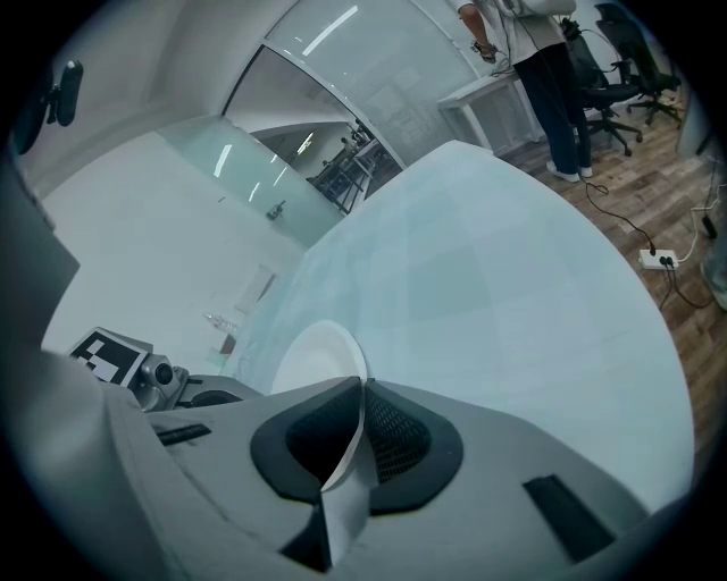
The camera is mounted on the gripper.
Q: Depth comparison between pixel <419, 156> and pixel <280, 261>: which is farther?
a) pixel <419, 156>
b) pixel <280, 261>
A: a)
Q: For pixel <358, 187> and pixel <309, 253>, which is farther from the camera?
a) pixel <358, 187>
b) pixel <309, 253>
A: a)
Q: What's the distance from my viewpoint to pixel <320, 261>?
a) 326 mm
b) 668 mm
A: a)
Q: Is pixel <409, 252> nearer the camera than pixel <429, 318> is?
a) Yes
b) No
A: b)
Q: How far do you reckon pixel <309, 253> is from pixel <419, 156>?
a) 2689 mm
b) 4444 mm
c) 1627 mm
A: c)
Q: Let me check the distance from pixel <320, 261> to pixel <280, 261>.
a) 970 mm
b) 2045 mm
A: a)
